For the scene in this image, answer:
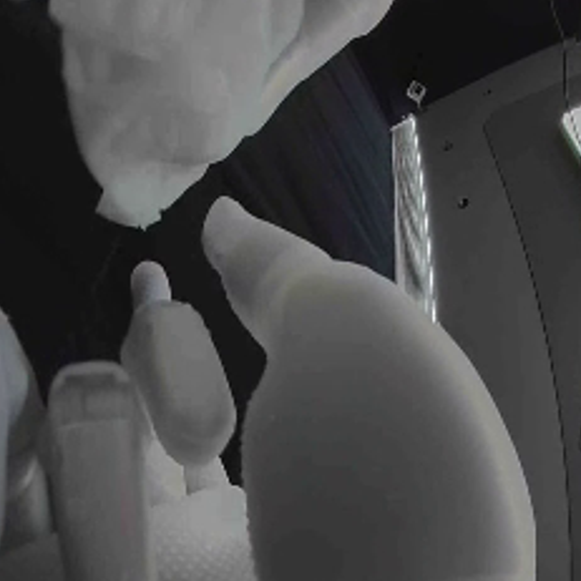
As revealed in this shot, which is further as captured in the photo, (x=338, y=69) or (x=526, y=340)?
(x=338, y=69)

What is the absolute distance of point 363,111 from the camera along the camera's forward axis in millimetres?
2252

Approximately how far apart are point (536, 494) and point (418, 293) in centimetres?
103.5

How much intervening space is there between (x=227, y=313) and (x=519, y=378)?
126.7 centimetres

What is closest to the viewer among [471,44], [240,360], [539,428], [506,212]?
[240,360]

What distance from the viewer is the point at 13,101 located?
0.435 metres

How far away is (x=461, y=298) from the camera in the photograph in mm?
1671

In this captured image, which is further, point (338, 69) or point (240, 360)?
point (338, 69)

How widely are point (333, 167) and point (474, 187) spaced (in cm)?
101.0

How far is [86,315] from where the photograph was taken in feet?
1.630

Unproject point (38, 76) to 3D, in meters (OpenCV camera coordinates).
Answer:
(-0.457, -0.342, 0.481)

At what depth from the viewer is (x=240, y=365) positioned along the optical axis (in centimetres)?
80.8

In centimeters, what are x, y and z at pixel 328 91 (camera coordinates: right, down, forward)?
(22.3, -87.3, 176.4)

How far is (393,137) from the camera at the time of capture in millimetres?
2779

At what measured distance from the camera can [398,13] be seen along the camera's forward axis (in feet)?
7.433

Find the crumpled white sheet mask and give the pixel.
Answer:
[189,18]

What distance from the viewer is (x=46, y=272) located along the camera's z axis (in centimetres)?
45.1

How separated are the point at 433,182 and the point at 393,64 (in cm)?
93.3
